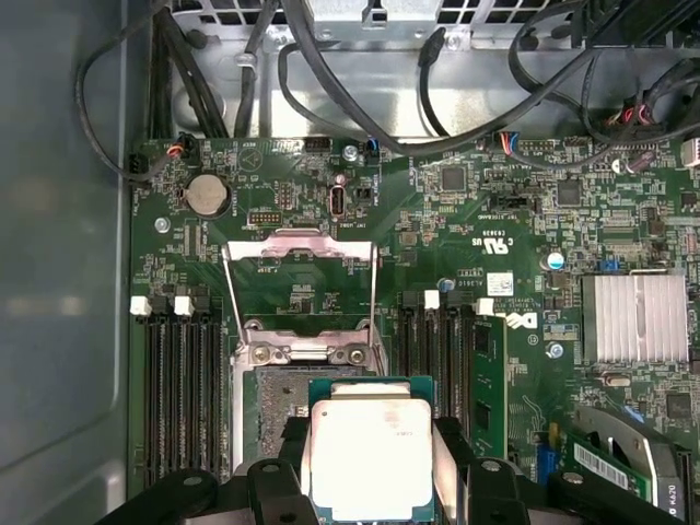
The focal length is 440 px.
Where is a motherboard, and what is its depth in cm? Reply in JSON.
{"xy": [506, 273], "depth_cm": 21.5}
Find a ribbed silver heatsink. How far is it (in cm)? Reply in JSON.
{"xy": [636, 314], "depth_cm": 20.3}
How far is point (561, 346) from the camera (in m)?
0.213
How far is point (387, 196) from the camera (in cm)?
21.8
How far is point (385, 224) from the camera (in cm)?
21.7
